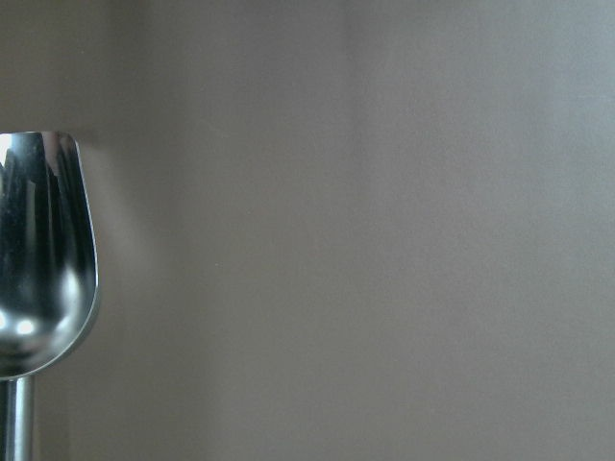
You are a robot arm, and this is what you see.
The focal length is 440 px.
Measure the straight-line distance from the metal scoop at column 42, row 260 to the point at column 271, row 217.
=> The distance is about 13.8cm.
